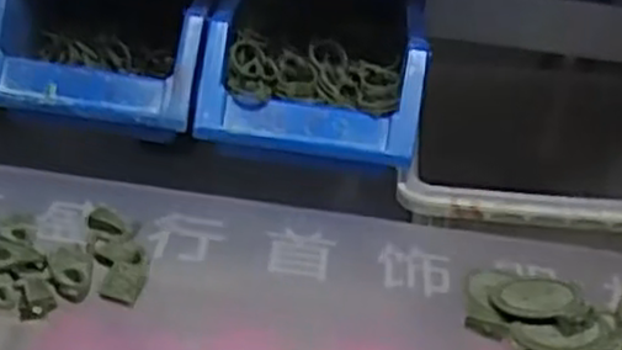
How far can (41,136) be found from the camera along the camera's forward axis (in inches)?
28.67

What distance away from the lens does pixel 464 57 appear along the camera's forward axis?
0.657 metres

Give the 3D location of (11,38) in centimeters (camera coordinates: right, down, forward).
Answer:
(-17.1, -7.8, 50.3)

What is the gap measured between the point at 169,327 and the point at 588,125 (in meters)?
0.350

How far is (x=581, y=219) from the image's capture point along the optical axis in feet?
1.545

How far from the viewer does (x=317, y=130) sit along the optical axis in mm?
490

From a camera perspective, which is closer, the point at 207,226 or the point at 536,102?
the point at 207,226

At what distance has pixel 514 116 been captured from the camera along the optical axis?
2.198 ft

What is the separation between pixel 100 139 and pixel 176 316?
263mm

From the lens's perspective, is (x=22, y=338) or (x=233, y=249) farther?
(x=22, y=338)

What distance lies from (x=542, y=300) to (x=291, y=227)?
0.438 ft

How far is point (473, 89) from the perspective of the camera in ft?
2.182

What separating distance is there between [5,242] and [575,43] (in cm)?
42.7

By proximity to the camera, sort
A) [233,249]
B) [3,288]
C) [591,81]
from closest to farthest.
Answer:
[3,288] → [233,249] → [591,81]

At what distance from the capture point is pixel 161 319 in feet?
1.676

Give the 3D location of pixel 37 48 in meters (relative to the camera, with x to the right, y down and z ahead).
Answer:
(-0.170, -0.078, 0.547)

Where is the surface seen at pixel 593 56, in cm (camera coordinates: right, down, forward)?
(20.5, -8.7, 64.0)

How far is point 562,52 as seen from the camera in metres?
0.645

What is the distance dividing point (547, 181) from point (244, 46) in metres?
0.286

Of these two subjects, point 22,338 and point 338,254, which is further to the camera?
point 22,338

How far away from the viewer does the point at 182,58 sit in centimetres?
49.2

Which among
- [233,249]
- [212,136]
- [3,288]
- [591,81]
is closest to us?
[3,288]

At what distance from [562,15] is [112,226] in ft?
1.208
